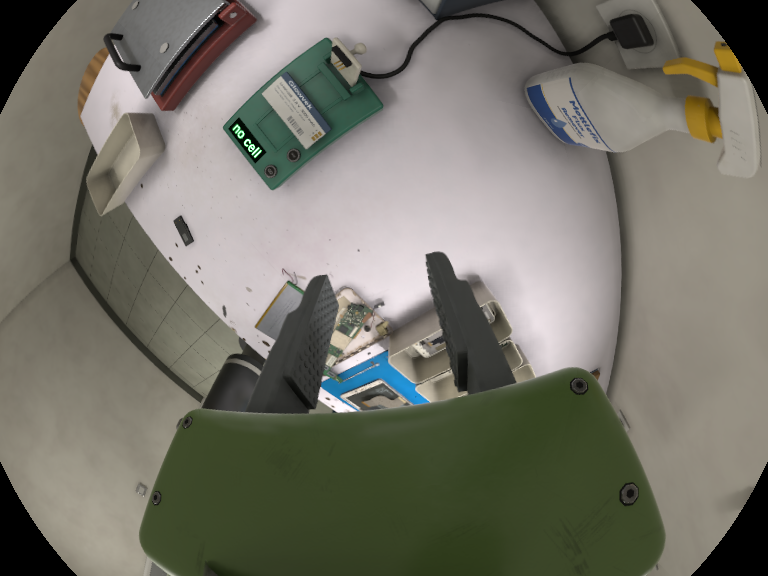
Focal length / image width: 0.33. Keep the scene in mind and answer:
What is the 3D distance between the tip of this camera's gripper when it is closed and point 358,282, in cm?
21.9

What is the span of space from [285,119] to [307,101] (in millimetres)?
30

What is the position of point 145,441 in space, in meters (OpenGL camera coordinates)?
(-1.995, -1.284, -1.157)

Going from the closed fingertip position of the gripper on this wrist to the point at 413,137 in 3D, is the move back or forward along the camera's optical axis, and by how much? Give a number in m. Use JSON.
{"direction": "forward", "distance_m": 0.112}

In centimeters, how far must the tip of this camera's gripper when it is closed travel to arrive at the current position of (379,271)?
20.7

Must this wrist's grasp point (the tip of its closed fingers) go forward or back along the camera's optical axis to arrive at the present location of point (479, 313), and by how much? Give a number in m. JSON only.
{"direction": "back", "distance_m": 0.065}

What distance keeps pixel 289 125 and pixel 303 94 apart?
0.122 feet

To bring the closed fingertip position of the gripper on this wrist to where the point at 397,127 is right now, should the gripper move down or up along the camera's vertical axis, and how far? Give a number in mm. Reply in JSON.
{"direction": "up", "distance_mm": 176}

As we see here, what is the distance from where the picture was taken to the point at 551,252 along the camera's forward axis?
13.10 inches

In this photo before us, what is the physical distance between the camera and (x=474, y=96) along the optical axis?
0.23 meters

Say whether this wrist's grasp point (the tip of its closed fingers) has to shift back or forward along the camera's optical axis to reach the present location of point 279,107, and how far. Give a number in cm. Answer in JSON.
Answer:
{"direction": "forward", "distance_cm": 5.9}

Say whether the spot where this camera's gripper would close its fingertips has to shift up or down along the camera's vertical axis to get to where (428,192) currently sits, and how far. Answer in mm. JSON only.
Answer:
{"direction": "up", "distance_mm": 109}

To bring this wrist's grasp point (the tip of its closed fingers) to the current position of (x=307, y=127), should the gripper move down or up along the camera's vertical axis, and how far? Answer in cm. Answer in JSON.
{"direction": "up", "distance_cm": 15.8}

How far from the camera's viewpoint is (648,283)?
28.1 centimetres

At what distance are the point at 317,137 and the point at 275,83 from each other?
83 mm

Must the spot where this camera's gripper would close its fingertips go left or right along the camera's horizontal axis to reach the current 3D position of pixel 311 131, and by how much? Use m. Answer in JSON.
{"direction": "left", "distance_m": 0.073}

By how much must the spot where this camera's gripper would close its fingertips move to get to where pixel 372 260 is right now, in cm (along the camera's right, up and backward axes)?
(-1.3, 2.9, -19.8)

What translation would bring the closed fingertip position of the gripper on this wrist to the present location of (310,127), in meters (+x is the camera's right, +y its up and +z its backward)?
(-0.074, 0.158, -0.074)

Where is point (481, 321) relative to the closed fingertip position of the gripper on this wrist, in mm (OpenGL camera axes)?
(34, -19, 69)

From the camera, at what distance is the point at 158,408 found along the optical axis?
4.731 feet
